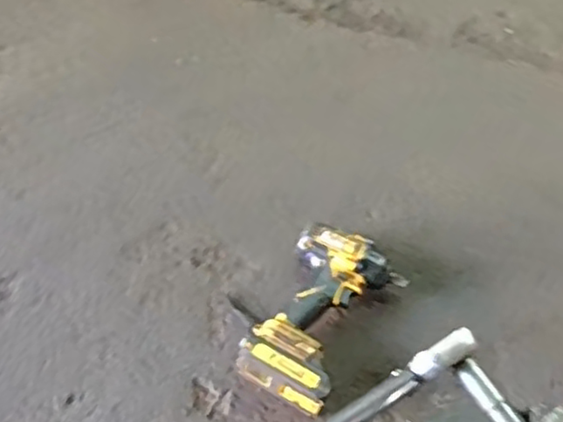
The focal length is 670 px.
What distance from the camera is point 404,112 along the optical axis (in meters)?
1.10

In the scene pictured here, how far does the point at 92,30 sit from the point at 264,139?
14.58 inches

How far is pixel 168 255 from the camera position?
3.126ft

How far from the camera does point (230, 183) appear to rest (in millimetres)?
1031

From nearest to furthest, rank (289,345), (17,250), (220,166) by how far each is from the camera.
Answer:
(289,345) → (17,250) → (220,166)

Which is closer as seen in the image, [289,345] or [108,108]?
[289,345]

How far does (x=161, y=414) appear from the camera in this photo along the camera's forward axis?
83.0cm

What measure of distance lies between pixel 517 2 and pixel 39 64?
91.2 centimetres

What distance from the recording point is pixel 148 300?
90.6cm

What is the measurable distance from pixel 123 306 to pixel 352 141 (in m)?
0.44

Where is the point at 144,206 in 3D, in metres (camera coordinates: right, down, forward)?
(-0.203, -0.007, 0.993)

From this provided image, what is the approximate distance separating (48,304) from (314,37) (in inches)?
25.27

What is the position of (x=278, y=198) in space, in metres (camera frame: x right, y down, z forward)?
(-0.004, -0.019, 1.018)

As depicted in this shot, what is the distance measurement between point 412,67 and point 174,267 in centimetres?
53.9

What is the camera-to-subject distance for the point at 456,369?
0.51 meters

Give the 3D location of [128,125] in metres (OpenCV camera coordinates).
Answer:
(-0.244, -0.136, 1.072)

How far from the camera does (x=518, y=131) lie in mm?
1066

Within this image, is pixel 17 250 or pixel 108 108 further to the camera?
pixel 108 108

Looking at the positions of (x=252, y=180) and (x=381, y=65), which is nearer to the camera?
(x=252, y=180)

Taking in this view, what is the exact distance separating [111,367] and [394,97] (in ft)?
2.04

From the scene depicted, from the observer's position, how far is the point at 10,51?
3.742ft

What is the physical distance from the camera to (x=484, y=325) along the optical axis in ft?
2.96

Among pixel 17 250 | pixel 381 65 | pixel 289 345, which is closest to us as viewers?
pixel 289 345
